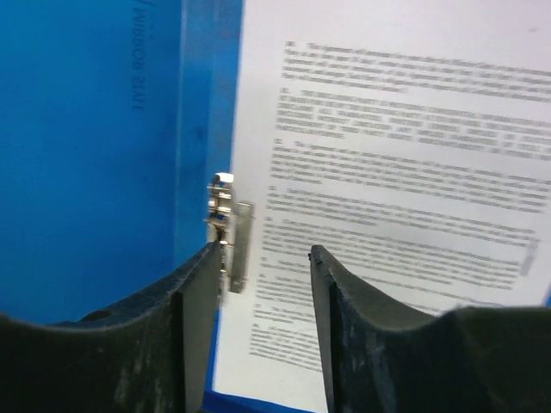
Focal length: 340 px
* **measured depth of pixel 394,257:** 22.5 cm
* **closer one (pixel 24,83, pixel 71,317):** pixel 24,83
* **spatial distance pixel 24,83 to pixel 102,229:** 11.5 cm
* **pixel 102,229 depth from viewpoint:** 25.7 cm
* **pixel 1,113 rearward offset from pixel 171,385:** 16.1 cm
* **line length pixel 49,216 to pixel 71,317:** 9.0 cm
